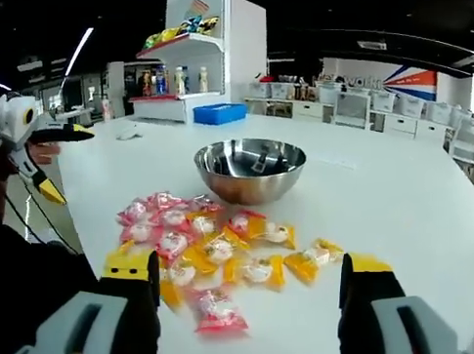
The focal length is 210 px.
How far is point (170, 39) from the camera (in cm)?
107.2
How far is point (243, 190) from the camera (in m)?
0.30
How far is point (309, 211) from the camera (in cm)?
34.4
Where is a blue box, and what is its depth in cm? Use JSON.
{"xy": [220, 113], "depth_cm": 106.9}
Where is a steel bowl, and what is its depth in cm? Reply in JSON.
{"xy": [259, 183], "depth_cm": 28.6}
